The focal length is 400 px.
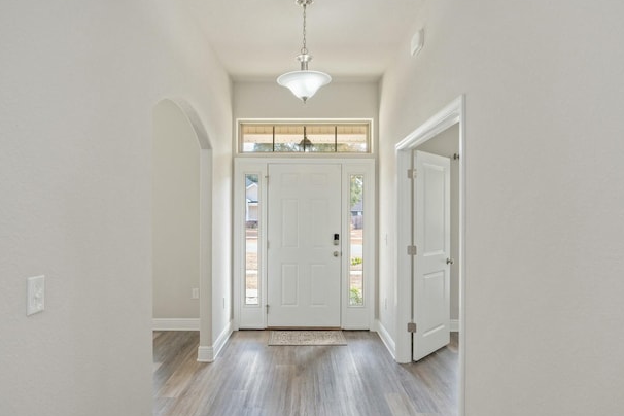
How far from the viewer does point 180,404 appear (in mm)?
2905

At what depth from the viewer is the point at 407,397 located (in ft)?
9.97

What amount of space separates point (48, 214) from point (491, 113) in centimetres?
185

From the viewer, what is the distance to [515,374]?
167 cm

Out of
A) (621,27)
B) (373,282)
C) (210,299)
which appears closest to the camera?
(621,27)

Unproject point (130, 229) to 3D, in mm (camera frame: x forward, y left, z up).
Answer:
(2022, 922, -107)

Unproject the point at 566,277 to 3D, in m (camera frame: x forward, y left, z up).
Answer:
(1.33, -0.83, -0.23)

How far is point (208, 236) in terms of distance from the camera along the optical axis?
3760 mm

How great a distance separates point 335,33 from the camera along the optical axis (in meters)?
3.45

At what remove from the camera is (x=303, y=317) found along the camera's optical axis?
15.8 feet

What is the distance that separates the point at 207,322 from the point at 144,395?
5.08ft

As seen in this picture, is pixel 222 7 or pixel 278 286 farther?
pixel 278 286

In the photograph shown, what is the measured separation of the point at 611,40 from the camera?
1129 millimetres

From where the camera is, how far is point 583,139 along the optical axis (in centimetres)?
124

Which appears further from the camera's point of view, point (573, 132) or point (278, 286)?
point (278, 286)

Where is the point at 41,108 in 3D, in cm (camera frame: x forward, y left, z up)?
(132, 90, 33)

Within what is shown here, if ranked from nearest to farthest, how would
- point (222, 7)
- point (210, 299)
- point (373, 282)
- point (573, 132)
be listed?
point (573, 132)
point (222, 7)
point (210, 299)
point (373, 282)

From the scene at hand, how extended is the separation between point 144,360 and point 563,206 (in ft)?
6.96

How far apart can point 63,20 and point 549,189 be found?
6.03ft

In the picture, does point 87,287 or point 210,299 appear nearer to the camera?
point 87,287

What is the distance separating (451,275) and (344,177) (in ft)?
5.59

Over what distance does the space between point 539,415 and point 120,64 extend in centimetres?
231

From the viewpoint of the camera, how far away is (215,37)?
3.49 m
